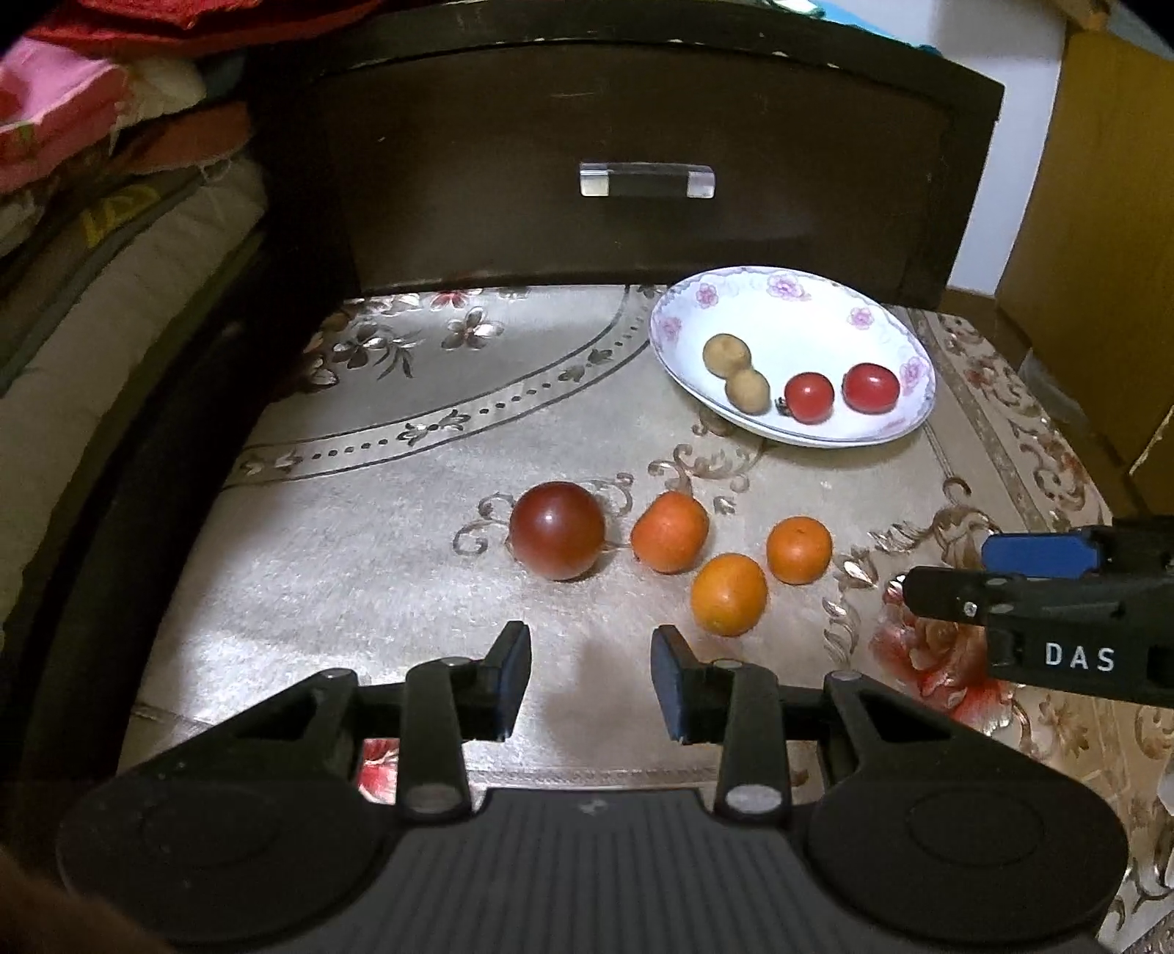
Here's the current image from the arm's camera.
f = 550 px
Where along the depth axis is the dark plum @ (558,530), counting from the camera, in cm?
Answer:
21.7cm
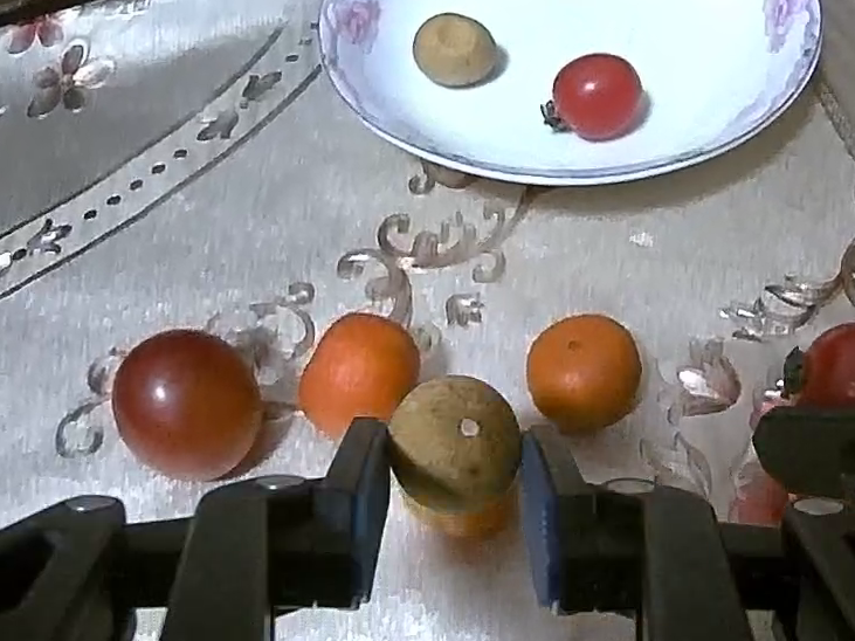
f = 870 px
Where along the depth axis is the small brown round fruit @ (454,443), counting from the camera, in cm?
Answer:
14.0cm
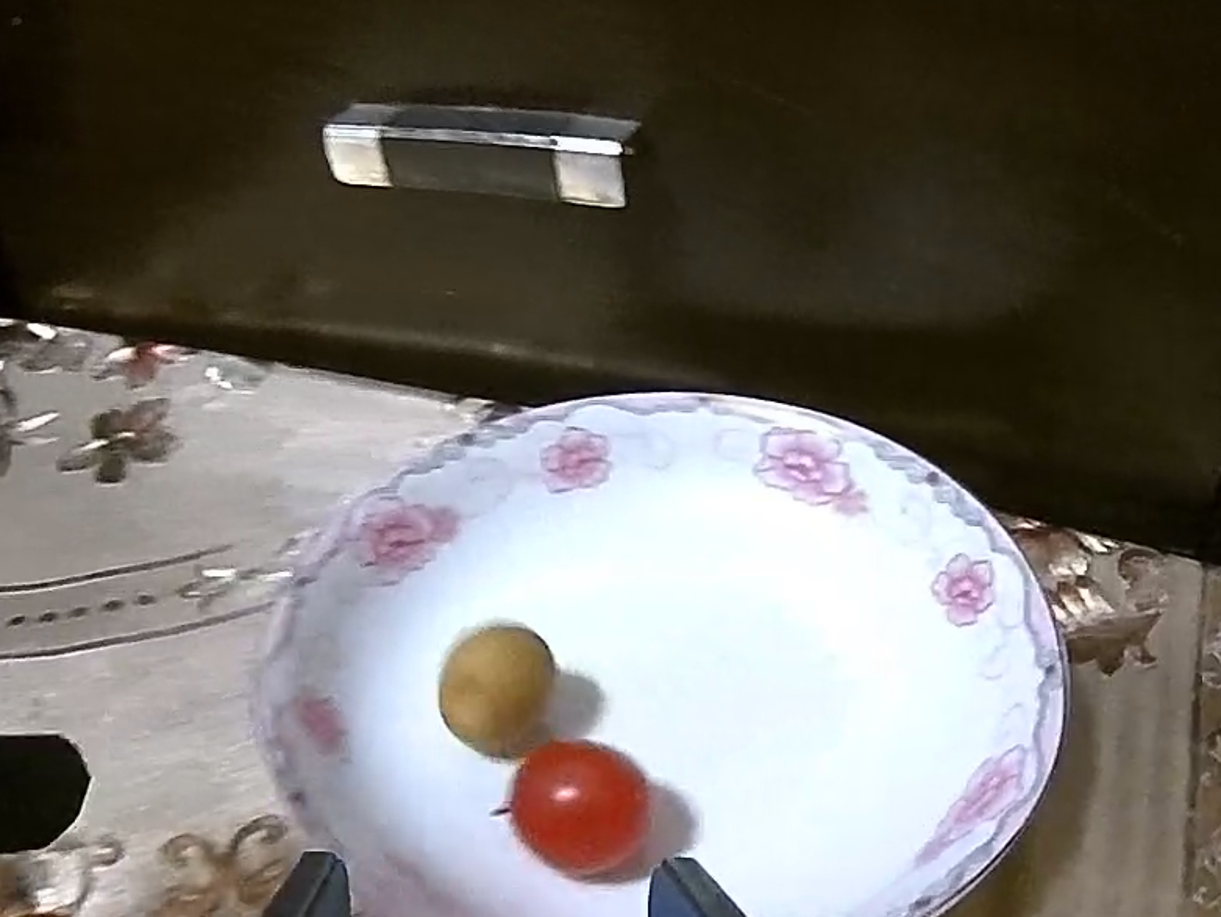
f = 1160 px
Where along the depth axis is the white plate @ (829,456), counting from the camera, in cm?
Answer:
29.5cm
